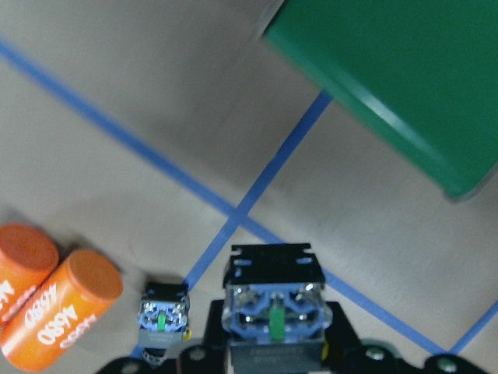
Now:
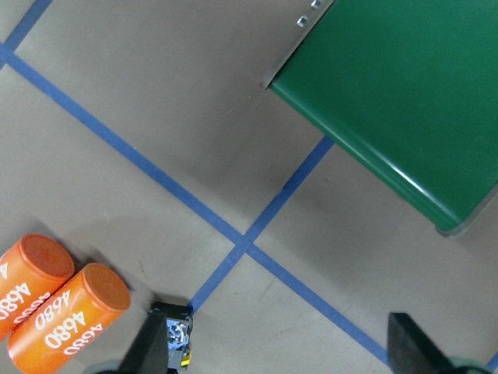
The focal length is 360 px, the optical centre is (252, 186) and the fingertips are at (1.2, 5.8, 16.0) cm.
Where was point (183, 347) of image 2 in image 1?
[182, 328]
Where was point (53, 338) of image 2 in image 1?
[46, 334]
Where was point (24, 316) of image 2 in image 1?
[12, 313]
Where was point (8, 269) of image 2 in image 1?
out of view
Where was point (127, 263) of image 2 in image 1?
[114, 245]
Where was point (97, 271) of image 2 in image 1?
[83, 260]
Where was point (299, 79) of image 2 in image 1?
[297, 23]
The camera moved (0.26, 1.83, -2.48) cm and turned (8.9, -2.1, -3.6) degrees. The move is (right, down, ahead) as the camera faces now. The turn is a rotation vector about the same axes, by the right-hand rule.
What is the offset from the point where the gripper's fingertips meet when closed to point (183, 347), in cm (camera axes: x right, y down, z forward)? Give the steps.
Same point in image 1: (182, 328)
Lens distortion: small
Corrected for the turn = (182, 328) rotated by (-8.9, 2.1, 3.6) degrees = (180, 391)
Disparity in y = 391 - 347 = 44 px
Pixels from centre = 391 - 186 = 205 px
Depth = (focal length * move down - pixels from centre * move ahead) / disparity = (360 * 1.83 - 205 * (-2.48)) / 44 = (658.8 - (-508.4)) / 44 = 1167.2 / 44 = 26.5 cm
Right of the camera = (x - centre x) * depth / focal length = (183 - 252) * 26.5 / 360 = -5.1 cm
Down from the camera = (y - centre y) * depth / focal length = (347 - 186) * 26.5 / 360 = 11.9 cm
Offset = (right, down, depth) - fingertips = (-5.1, 11.9, 26.5) - (1.2, 5.8, 16.0) = (-6.3, 6.1, 10.5) cm
Between the fingers? no
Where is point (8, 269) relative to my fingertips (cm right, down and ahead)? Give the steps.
Same point in image 1: out of view, so can't triangulate
Depth ~ 24.8 cm
Right of the camera = (x - centre x) * depth / focal length = (8 - 252) * 24.8 / 360 = -16.8 cm
Down from the camera = (y - centre y) * depth / focal length = (269 - 186) * 24.8 / 360 = 5.7 cm
Offset = (right, down, depth) - fingertips = (-16.8, 5.7, 24.8) - (1.2, 5.8, 16.0) = (-18.0, -0.1, 8.8) cm
Between the fingers? no
